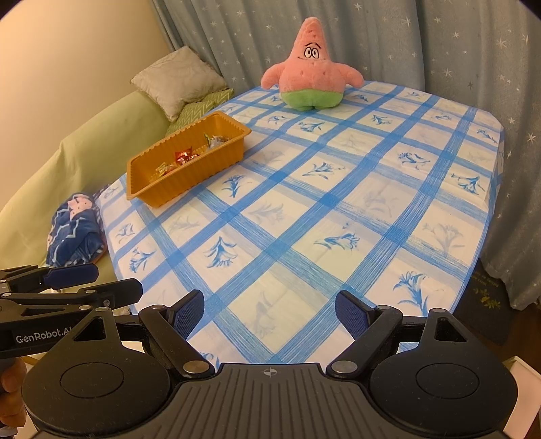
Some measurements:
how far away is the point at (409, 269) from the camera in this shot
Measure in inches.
Somewhere near 10.6 inches.
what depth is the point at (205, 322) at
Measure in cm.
It's roughly 29.9 centimeters from the lens.
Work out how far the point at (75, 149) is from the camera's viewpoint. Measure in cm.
Looks like 106.2 centimeters.
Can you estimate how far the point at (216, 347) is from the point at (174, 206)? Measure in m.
Straight line: 0.310 meters.
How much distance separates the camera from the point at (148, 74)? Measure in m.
About 1.146 meters from the camera.
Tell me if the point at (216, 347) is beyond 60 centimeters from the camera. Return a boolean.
False
